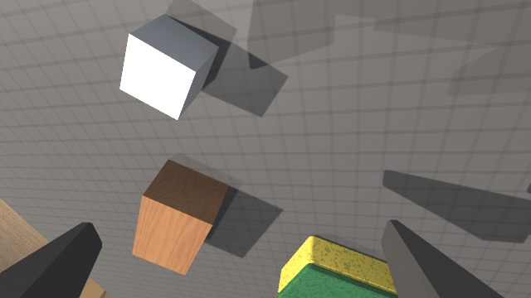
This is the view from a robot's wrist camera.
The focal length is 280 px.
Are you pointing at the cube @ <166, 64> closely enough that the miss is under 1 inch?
No.
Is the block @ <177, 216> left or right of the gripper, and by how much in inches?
Probably 2.0 inches to the left.
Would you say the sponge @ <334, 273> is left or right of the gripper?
Looks like right.
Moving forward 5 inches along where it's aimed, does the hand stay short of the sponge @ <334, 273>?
No.
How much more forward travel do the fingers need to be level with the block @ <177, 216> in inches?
2.7 inches from the fingertips.
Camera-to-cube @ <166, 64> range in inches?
The depth is 4.8 inches.
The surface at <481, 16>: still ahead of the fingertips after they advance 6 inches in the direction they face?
No.
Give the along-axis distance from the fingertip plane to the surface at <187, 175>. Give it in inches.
The surface at <187, 175>: 3.8 inches.
